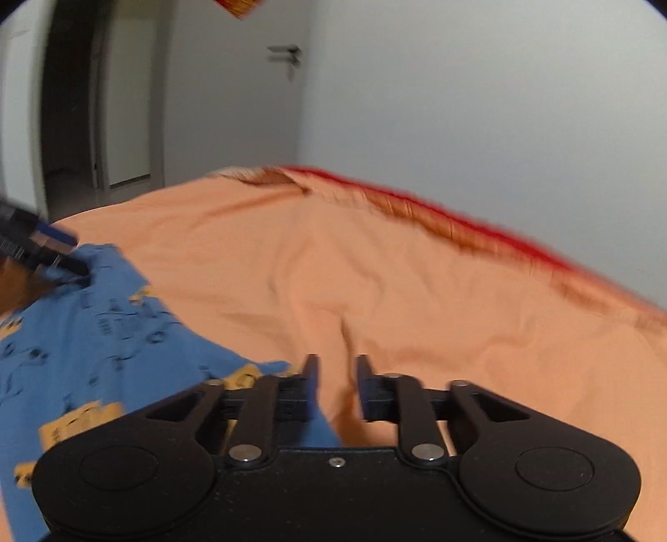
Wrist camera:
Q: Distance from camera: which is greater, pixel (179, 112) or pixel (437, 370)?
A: Pixel (179, 112).
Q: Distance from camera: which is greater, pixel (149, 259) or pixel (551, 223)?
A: Pixel (551, 223).
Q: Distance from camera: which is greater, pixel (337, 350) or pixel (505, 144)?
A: Pixel (505, 144).
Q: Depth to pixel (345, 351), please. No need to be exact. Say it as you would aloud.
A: Nineteen centimetres.
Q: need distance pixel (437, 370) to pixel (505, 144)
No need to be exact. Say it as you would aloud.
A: One hundred twenty-five centimetres.
